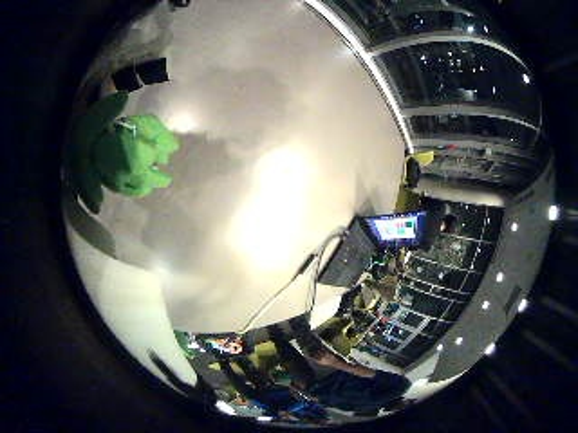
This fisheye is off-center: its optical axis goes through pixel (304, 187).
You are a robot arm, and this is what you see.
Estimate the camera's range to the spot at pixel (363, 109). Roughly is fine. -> about 0.43 m
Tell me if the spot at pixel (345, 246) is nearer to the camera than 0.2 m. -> no
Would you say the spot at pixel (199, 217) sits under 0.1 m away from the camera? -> no
